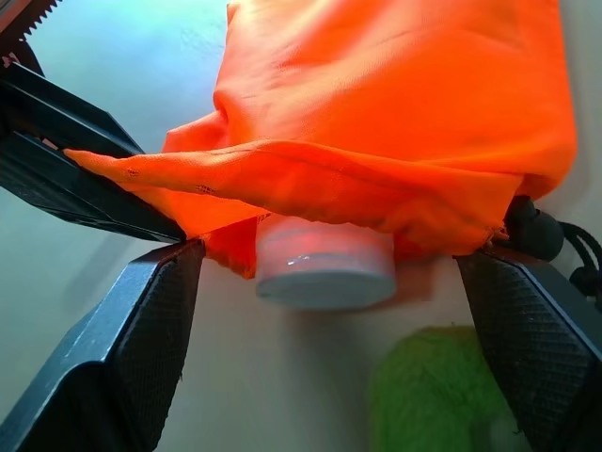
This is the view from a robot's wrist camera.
point x=408, y=236 depth estimate - 8.4cm
depth at the white tube seen at x=324, y=272 - 8.2cm
point x=57, y=181 camera distance - 9.4cm
nearer to lens (point x=36, y=180 / point x=90, y=279) - point x=36, y=180
